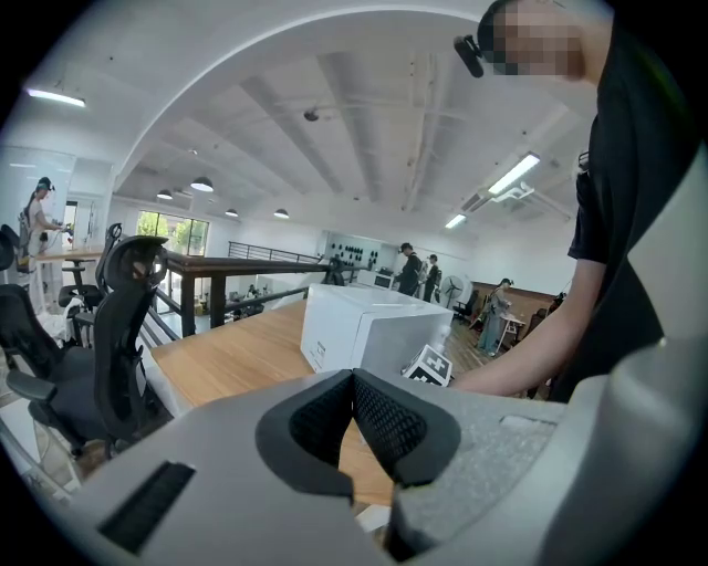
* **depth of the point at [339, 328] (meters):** 0.4
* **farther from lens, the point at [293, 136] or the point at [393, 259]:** point at [393, 259]
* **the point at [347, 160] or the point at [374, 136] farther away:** point at [347, 160]
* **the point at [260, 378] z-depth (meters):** 0.4
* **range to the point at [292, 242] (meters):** 5.6
